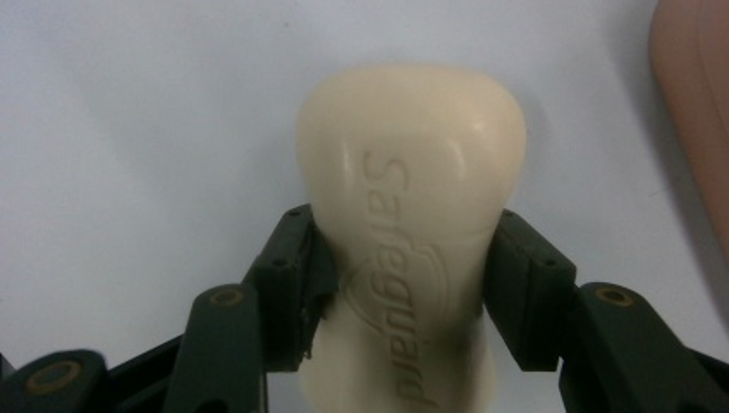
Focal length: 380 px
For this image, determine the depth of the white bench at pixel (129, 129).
10.9 cm
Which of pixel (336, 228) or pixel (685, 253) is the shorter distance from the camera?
Pixel (336, 228)
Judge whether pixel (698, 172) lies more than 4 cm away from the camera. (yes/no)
Yes
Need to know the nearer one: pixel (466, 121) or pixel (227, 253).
Pixel (466, 121)
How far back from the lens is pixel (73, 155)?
11.3 cm
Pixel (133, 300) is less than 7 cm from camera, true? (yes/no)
No
